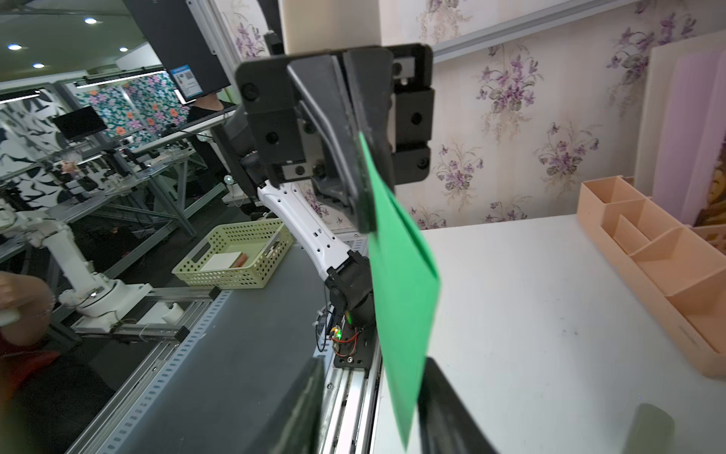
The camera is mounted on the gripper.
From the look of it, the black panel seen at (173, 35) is 0.630 m from the camera.
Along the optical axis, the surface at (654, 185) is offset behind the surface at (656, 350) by 0.077 m.
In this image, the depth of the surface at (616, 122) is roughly 0.532 m.
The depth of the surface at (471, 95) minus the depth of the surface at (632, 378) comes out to 0.217 m.
